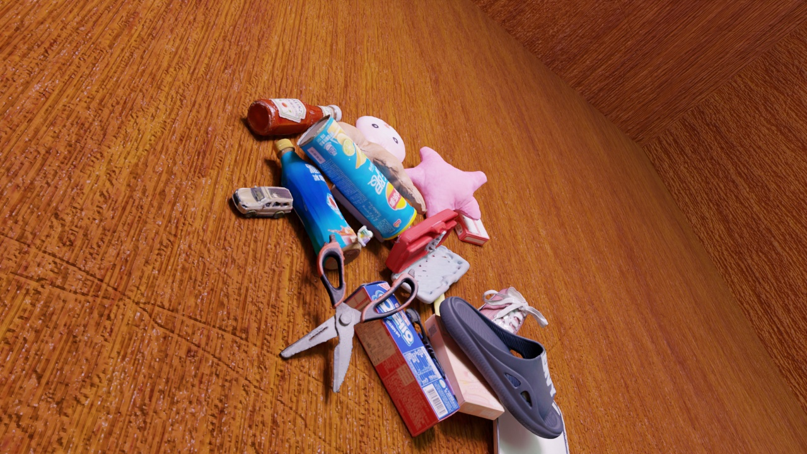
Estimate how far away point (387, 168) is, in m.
0.959
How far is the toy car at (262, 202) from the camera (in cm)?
82.0
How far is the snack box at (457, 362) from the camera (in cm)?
85.5
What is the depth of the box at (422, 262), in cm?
97.8
